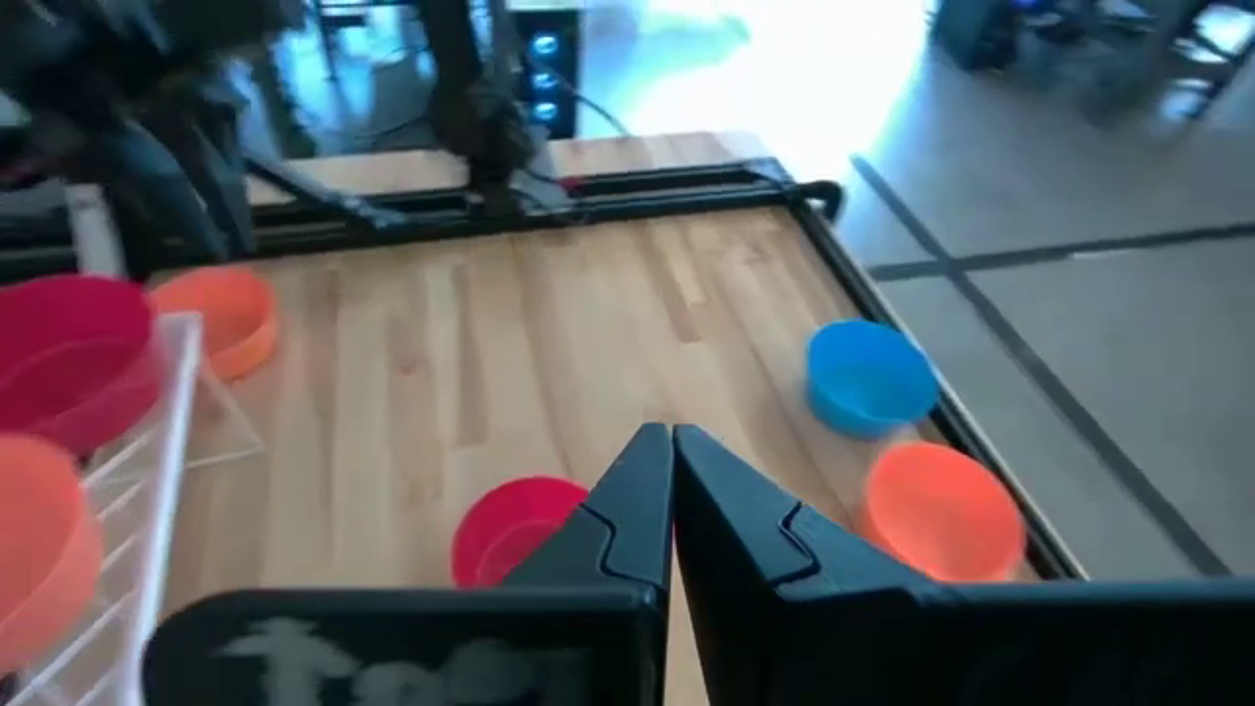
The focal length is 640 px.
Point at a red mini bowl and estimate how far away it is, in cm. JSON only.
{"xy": [524, 508], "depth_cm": 49.2}
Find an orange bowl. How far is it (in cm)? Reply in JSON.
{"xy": [50, 528], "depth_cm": 29.5}
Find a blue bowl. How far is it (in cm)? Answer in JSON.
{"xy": [869, 371], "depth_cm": 62.0}
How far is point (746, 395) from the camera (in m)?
0.611
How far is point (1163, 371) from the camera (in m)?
1.936
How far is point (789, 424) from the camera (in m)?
0.592
